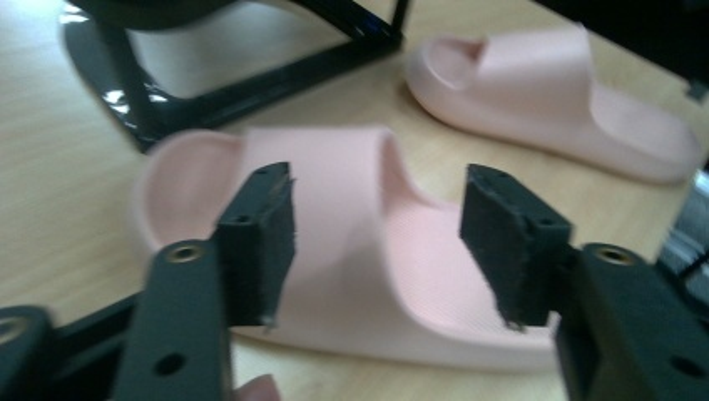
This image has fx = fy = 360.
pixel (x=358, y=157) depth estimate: 15.4 cm
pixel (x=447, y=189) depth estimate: 26.4 cm
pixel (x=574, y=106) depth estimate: 27.5 cm
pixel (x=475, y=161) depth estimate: 28.8 cm
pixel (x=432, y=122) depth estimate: 30.9 cm
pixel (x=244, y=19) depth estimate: 35.6 cm
